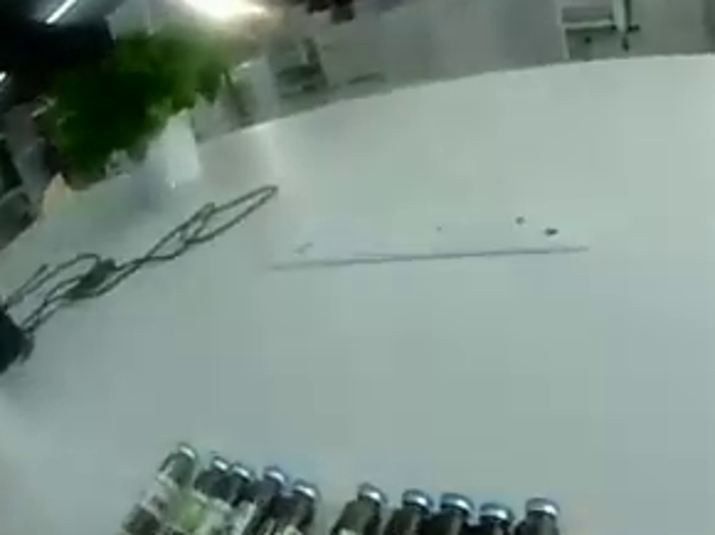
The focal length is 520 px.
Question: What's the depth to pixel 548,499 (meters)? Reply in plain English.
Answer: From the viewpoint of this photo, pixel 548,499 is 0.182 meters away.

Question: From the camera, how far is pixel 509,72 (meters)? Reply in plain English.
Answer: The camera sees pixel 509,72 at a depth of 0.854 meters.

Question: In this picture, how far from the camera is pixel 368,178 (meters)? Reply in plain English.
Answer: The z-distance from the camera to pixel 368,178 is 0.595 meters.

